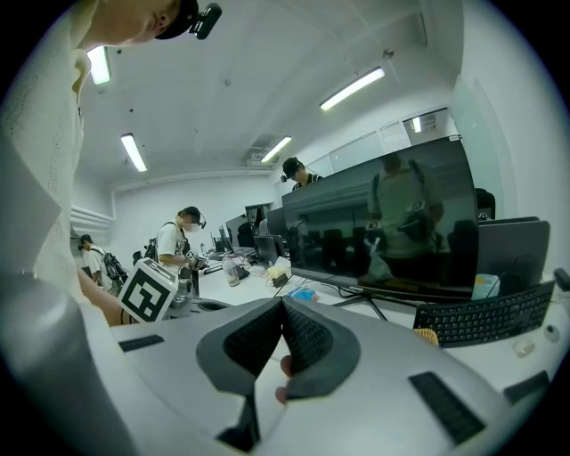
[request] What's the 3D distance the spot at pixel 308,129 to the spot at pixel 188,132 (metres)? A rough figure will do. Reply in plain English.
[reply] distance from the spot at pixel 308,129 to the spot at pixel 188,132 is roughly 2.8m
[request] What's the 3D distance the spot at pixel 379,297 to the spot at pixel 284,114 (metres)? A rough figure will do. Reply in plain English.
[reply] distance from the spot at pixel 379,297 to the spot at pixel 284,114 is roughly 3.6m
[request] What's the 3D distance the spot at pixel 357,115 to the spot at pixel 200,149 (metres)? A rough figure will do. Reply in plain English.
[reply] distance from the spot at pixel 357,115 to the spot at pixel 200,149 is roughly 3.7m
[request] Given 2m, is the spot at pixel 200,149 nearer the camera than that?
[reply] No.
[request] Camera-to-spot at pixel 167,170 range (metres)? A rough figure will do. Reply in plain English.
[reply] The distance between the lens and the spot at pixel 167,170 is 2.7m.
[request] Which of the spot at pixel 357,115 and the spot at pixel 308,129 is at the front, depth-wise? Reply in plain English.
[reply] Comparing how far the spot at pixel 357,115 and the spot at pixel 308,129 are from the camera, the nearer is the spot at pixel 357,115.
[request] How far off is the spot at pixel 188,132 from whoever took this picture (metres)? A rough figure will do. Reply in plain English.
[reply] The spot at pixel 188,132 has a depth from the camera of 2.2m.
